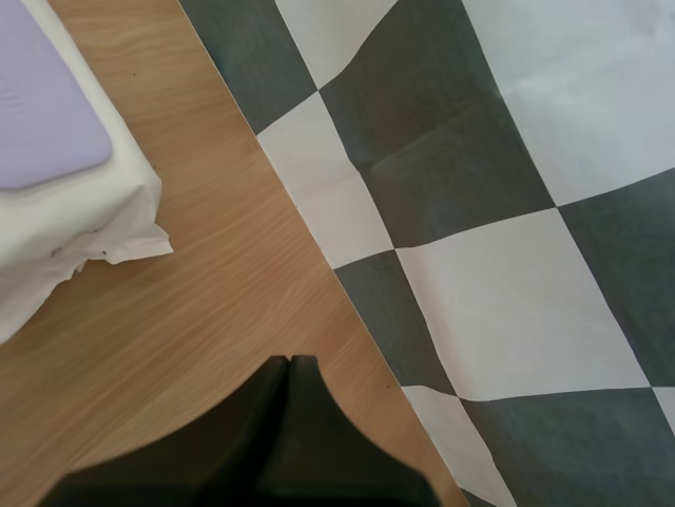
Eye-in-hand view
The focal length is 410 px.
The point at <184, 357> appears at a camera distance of 30 centimeters.
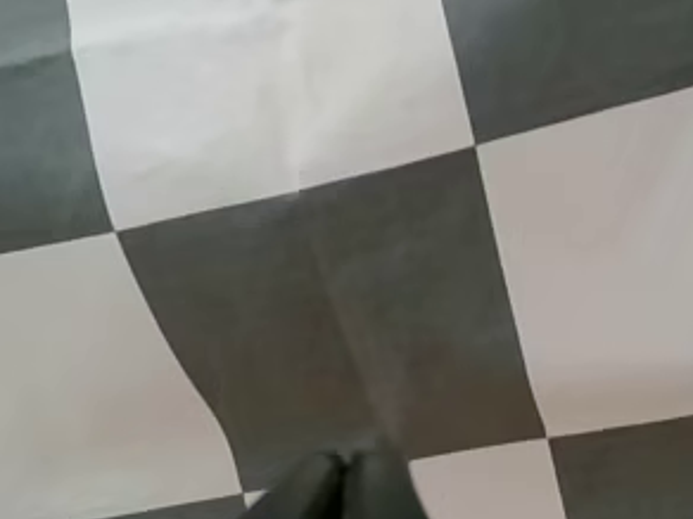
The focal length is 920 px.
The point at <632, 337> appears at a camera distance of 41 centimeters.
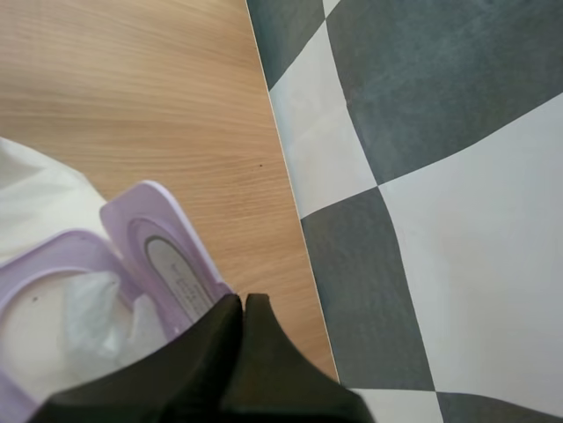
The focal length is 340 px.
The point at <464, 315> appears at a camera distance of 22 centimeters.
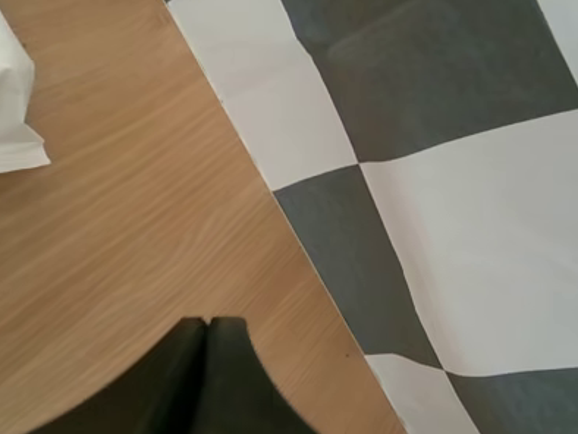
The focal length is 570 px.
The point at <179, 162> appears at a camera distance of 38 centimeters.
